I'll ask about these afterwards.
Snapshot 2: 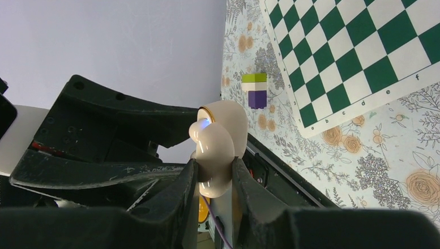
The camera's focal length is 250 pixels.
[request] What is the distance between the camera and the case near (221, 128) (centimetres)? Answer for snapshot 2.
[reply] Depth: 14.0 centimeters.
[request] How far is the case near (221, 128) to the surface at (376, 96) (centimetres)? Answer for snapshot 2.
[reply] It comes to 29.0 centimeters.
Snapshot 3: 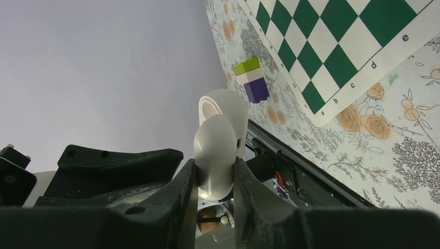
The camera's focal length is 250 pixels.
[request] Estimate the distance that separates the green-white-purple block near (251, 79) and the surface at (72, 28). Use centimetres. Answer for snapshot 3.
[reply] I'd say 51.9 centimeters.
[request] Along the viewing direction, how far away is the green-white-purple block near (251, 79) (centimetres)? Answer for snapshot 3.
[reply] That's 46.5 centimeters.
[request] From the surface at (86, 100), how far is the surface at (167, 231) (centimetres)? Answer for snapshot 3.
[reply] roughly 76.4 centimeters
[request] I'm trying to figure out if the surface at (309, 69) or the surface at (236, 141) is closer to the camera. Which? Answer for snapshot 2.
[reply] The surface at (236, 141), it seems.
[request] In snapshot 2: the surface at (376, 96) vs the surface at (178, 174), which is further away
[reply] It would be the surface at (376, 96).
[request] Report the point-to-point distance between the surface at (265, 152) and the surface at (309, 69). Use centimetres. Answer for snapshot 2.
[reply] It's about 24.4 centimeters.
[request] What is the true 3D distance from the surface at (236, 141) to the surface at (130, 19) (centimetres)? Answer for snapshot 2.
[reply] ~71.3 centimeters
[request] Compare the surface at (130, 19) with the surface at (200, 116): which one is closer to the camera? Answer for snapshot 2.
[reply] That would be the surface at (200, 116).
